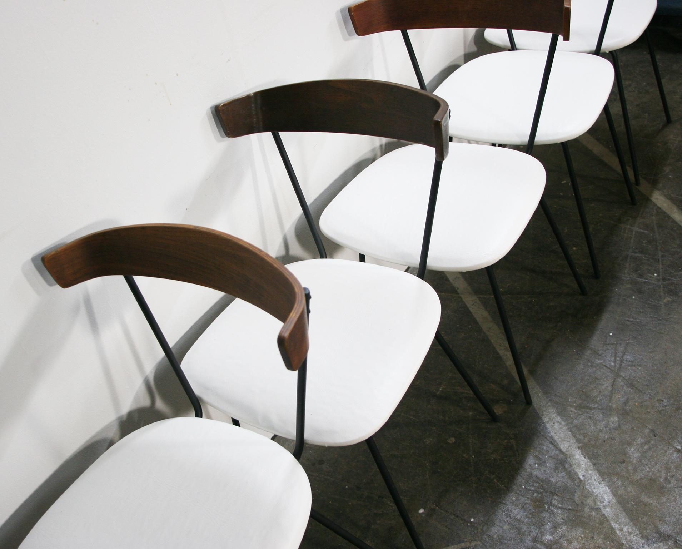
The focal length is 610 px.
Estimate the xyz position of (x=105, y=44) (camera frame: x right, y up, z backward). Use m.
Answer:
(-0.36, 0.35, -0.92)

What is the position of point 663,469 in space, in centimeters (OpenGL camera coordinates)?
(72, -44, -135)

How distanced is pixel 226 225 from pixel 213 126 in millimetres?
208

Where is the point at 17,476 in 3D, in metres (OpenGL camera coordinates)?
(-0.53, -0.33, -0.99)

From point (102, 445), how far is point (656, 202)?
73.4 inches

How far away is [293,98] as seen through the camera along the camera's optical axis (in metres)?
1.21

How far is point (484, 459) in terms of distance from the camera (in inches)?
56.8

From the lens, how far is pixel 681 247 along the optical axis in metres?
1.88

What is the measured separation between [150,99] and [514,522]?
112cm

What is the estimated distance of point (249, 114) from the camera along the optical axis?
121 centimetres

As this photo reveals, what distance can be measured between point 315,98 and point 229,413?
24.6 inches

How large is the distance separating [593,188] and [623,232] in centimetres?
25

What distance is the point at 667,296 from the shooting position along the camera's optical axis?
1741 mm

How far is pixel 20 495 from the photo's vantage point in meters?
1.00

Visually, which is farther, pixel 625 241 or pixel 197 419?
pixel 625 241

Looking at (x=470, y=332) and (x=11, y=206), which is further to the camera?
(x=470, y=332)

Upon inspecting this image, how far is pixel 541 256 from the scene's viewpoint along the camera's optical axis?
195 cm

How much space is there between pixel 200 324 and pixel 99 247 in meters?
0.36

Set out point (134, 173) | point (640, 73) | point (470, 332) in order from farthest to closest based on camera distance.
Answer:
point (640, 73)
point (470, 332)
point (134, 173)

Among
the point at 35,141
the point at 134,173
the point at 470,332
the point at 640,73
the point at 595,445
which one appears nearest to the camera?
the point at 35,141

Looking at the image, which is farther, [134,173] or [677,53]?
[677,53]

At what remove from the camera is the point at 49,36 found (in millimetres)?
844

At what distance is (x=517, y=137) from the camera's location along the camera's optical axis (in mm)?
1533
